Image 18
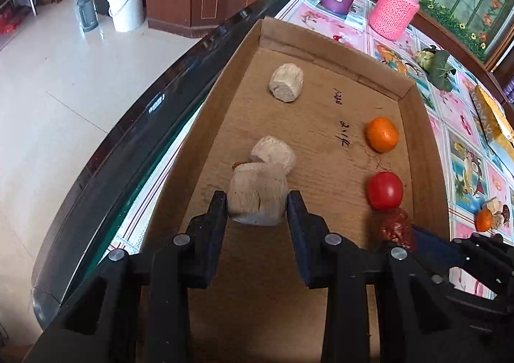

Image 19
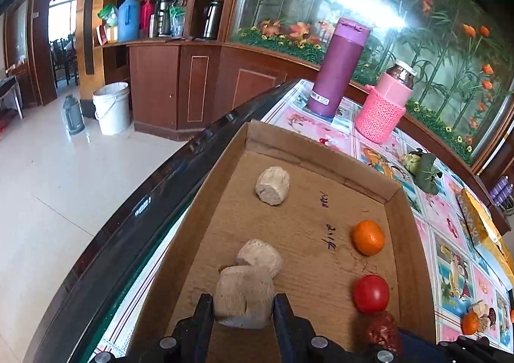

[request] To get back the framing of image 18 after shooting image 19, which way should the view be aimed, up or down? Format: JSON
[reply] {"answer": "down"}
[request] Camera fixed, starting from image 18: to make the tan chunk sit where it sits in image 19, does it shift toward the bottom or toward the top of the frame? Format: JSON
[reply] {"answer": "toward the bottom"}
